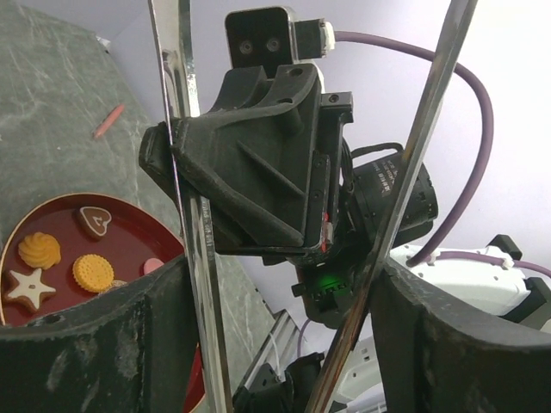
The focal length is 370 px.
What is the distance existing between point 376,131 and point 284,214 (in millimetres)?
596

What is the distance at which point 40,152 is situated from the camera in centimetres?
50.3

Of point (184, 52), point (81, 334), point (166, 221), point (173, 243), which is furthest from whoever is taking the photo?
point (166, 221)

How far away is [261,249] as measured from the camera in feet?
0.58

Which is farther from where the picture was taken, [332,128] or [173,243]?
[173,243]

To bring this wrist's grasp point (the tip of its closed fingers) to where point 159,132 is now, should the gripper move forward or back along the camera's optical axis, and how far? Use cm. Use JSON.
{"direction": "back", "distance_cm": 3.7}

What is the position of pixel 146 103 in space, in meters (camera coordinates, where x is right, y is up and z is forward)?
(-0.282, 0.227, 0.842)

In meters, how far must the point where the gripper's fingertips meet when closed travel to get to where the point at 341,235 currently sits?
0.13

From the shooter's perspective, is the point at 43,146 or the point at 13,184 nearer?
the point at 13,184

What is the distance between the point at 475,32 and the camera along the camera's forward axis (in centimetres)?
62.9

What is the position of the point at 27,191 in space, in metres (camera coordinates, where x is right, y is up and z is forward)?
(-0.290, 0.018, 0.453)

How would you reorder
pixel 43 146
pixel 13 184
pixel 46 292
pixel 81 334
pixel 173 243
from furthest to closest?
pixel 173 243 > pixel 43 146 > pixel 13 184 > pixel 46 292 > pixel 81 334

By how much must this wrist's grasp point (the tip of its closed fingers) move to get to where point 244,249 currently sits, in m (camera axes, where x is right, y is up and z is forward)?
(-0.020, -0.002, 0.031)

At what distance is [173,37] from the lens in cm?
10.6

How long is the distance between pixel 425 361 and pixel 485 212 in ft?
2.34

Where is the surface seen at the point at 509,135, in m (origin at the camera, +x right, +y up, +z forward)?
(0.426, 0.130, 0.644)

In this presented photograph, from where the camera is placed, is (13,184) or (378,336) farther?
(13,184)

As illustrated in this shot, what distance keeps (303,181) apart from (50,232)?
1.261 ft

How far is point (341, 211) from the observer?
26.4 centimetres

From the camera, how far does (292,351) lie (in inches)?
30.36

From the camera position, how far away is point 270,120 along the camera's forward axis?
16.7 cm

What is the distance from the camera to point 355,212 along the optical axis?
25.9cm

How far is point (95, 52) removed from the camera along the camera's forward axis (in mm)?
747

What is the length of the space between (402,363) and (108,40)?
0.93 metres

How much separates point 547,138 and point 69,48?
866mm

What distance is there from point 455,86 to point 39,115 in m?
0.67

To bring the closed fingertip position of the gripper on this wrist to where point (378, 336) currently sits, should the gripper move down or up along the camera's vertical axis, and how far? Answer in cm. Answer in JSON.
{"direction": "down", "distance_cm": 2.4}
